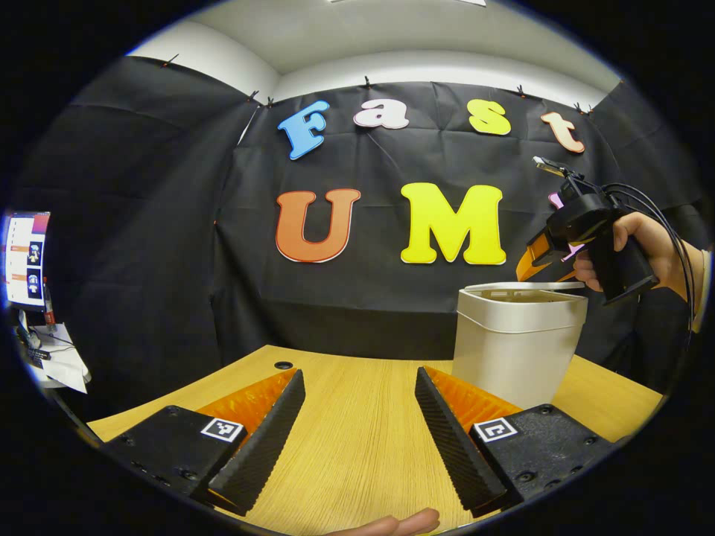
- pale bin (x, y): [514, 350]
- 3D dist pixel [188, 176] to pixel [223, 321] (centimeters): 72.6
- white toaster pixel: not found
